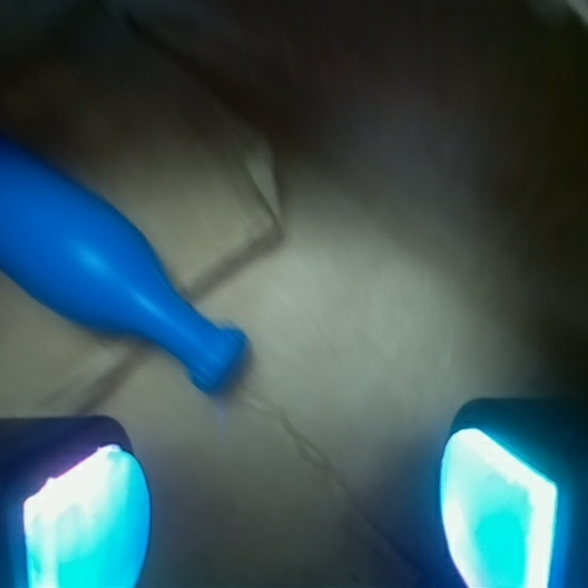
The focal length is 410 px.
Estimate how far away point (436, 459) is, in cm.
11.0
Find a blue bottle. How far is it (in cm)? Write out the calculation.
Position in the image: (65, 245)
Opposite edges: (51, 308), (116, 211)
Span in the image = sqrt((116 - 51)^2 + (308 - 211)^2) = 117 px
Real span: about 3.1 cm
Depth = focal length * real span / span in the image = 410 * 3.1 / 117 = 10.9 cm
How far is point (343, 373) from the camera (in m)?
0.117
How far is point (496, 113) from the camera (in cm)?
9.5
